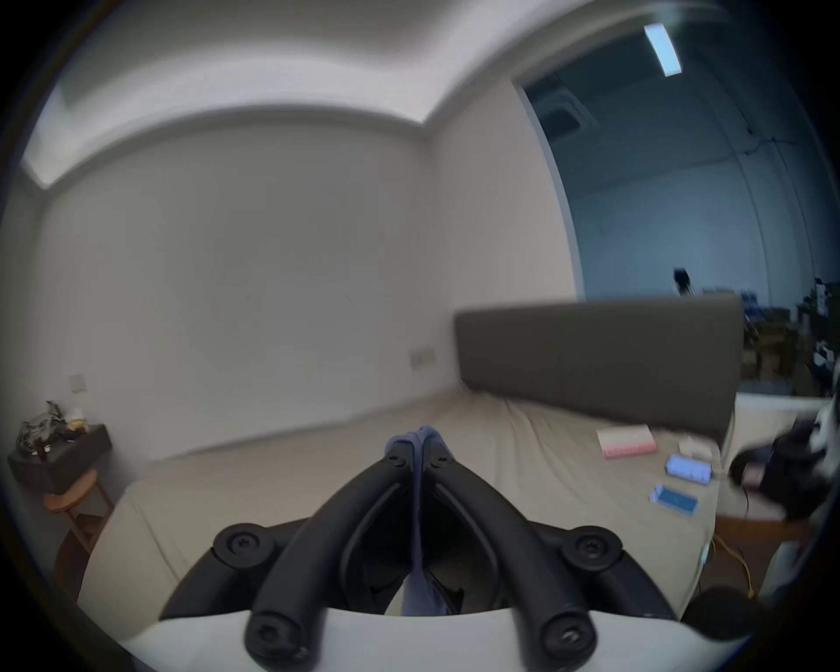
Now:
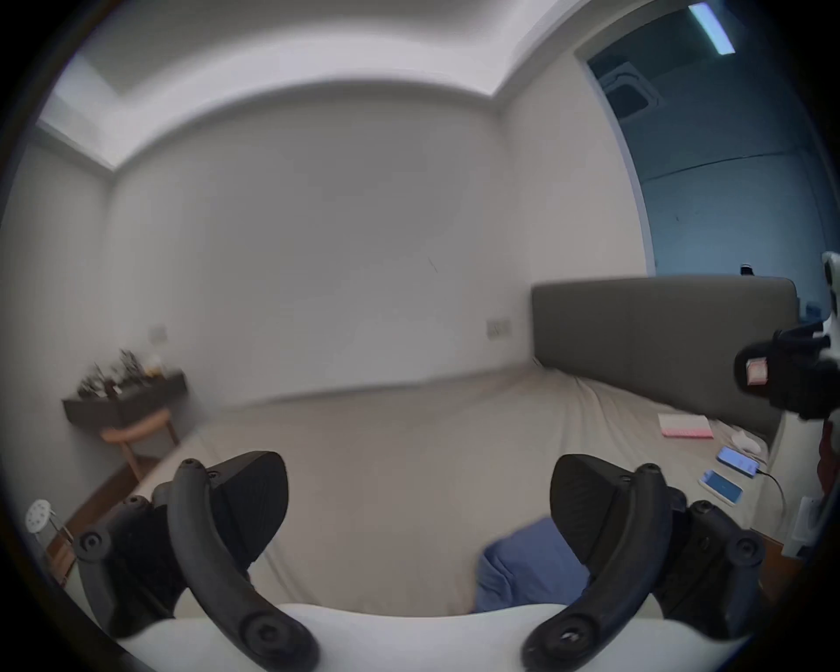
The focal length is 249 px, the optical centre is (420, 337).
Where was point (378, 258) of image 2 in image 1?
[289, 291]
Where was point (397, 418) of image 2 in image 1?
[321, 468]
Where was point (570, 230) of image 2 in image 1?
[493, 251]
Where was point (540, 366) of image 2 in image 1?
[468, 391]
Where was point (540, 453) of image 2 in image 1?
hidden
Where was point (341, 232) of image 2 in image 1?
[250, 263]
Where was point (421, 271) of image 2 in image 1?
[336, 302]
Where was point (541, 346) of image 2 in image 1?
[467, 370]
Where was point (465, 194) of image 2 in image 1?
[383, 217]
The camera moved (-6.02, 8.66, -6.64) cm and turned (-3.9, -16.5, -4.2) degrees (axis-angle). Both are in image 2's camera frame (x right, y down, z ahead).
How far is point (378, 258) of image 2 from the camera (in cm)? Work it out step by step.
Same point in image 1: (289, 291)
Lens distortion: too large to triangulate
Estimated depth ≈ 129.6 cm
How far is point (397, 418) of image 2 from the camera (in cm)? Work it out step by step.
Same point in image 1: (321, 468)
Lens distortion: too large to triangulate
Estimated depth ≈ 99.1 cm
